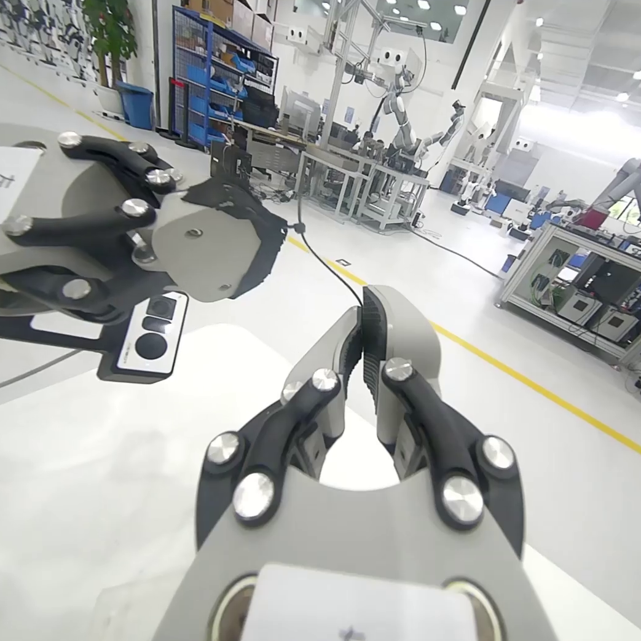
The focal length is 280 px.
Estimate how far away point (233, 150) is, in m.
3.261
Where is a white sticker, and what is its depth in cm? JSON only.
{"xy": [300, 607], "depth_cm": 4.2}
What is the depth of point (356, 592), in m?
0.044
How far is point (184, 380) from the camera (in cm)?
38.8
